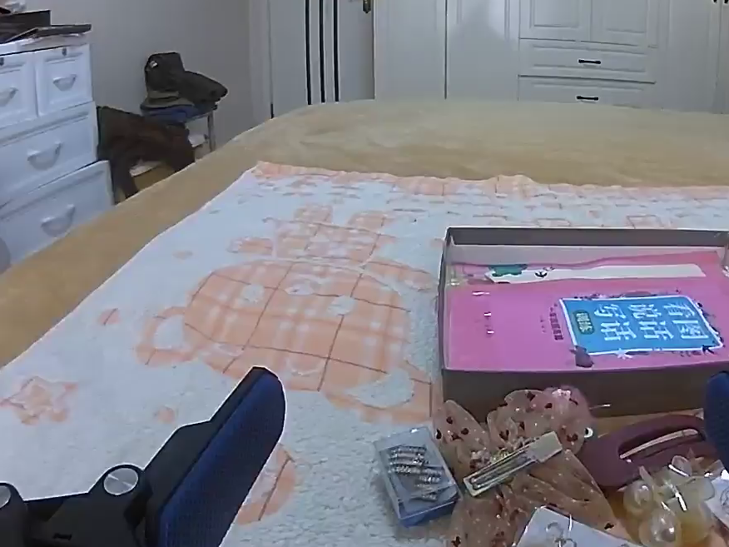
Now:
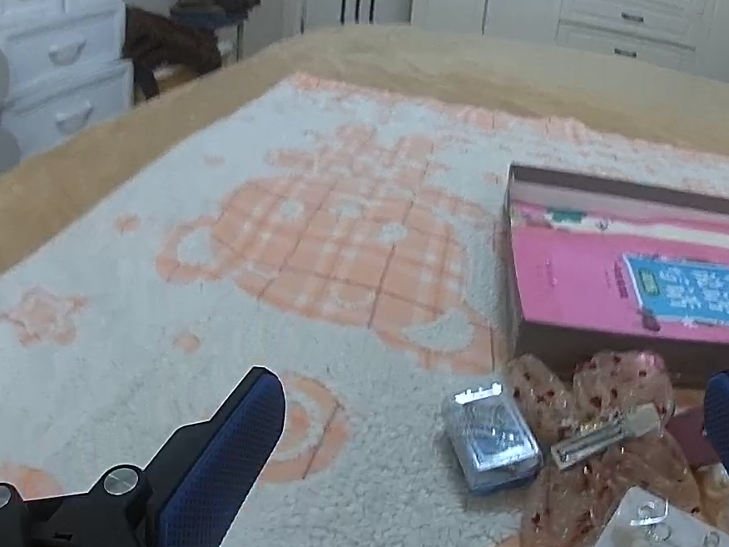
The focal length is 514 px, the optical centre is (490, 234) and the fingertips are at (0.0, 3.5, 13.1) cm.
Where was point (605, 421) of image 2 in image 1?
[512, 451]
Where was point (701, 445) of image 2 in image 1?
[620, 466]
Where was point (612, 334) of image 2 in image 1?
[545, 374]
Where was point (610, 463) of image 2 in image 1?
[519, 488]
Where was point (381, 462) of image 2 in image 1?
[324, 502]
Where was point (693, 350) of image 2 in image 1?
[626, 378]
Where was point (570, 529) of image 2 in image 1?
out of view
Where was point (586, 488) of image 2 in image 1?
[500, 512]
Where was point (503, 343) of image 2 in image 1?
[439, 394]
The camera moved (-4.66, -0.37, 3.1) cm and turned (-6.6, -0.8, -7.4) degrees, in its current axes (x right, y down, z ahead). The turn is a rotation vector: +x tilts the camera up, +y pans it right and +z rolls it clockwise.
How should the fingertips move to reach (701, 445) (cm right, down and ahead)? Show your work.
In image 1: (620, 466)
Lens distortion: too large to triangulate
Depth ≈ 21.3 cm
Right of the camera ≈ 9.9 cm
Down from the camera ≈ 9.9 cm
Offset = (right, down, depth) - fingertips = (9.9, 9.9, 21.3) - (0.0, 3.5, 13.1) = (9.9, 6.4, 8.2) cm
Would the fingertips close on that exact spot? no
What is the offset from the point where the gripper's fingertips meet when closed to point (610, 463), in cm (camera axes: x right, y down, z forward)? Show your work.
In image 1: (519, 488)
Lens distortion: too large to triangulate
Depth ≈ 19.2 cm
Right of the camera ≈ 4.9 cm
Down from the camera ≈ 9.4 cm
Offset = (right, down, depth) - fingertips = (4.9, 9.4, 19.2) - (0.0, 3.5, 13.1) = (4.9, 5.9, 6.1) cm
Would the fingertips close on that exact spot? no
